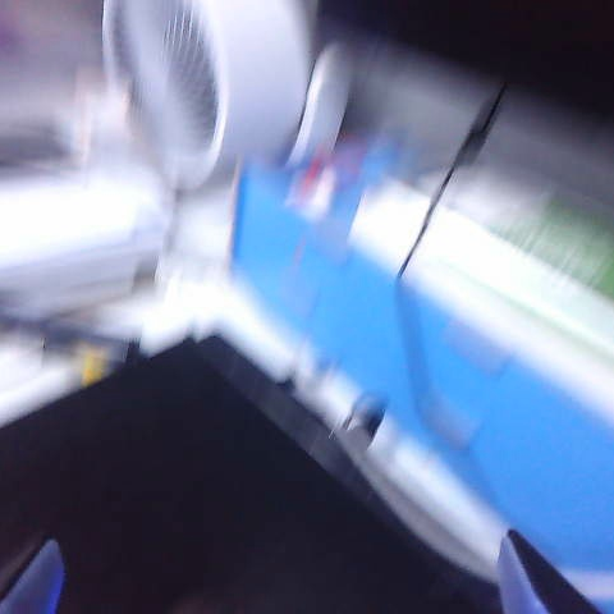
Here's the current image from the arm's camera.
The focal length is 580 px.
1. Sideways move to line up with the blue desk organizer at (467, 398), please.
right: 8.7 centimetres
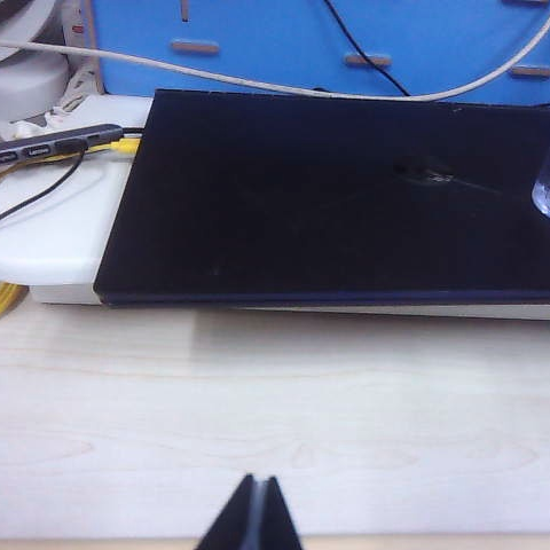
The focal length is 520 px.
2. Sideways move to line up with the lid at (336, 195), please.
right: 2.2 centimetres
